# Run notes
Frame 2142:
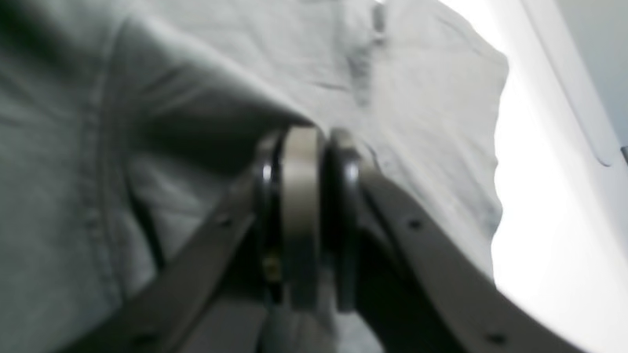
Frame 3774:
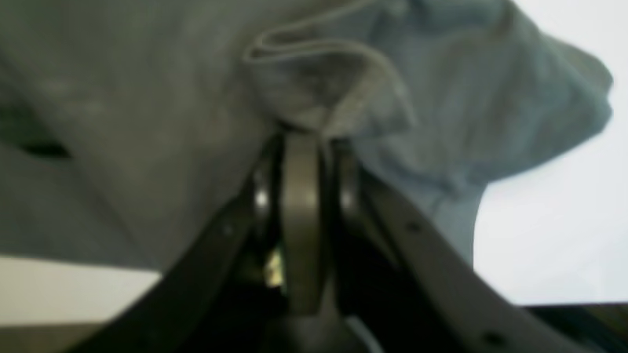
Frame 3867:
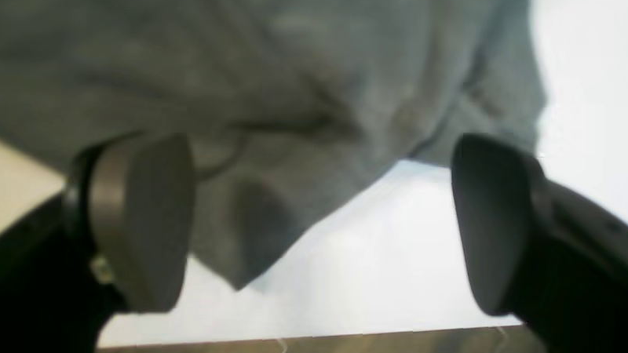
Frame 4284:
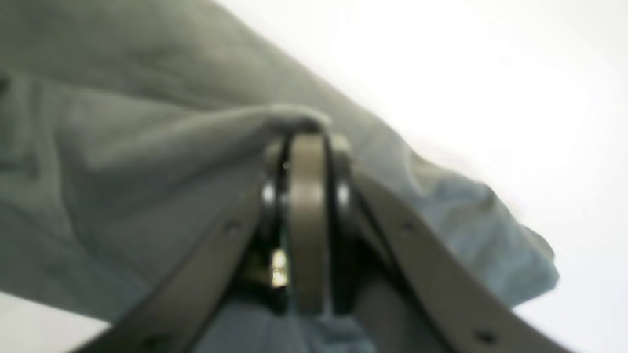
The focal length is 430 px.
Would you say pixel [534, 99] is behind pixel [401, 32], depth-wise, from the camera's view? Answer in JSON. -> {"result": true}
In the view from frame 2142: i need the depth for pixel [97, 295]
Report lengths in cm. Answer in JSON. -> {"result_cm": 16.2}
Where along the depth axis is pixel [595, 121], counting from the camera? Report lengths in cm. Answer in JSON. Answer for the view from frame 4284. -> {"result_cm": 26.1}
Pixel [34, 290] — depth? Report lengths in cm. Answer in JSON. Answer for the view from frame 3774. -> {"result_cm": 14.9}
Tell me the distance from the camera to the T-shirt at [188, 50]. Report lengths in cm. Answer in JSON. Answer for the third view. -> {"result_cm": 14.1}
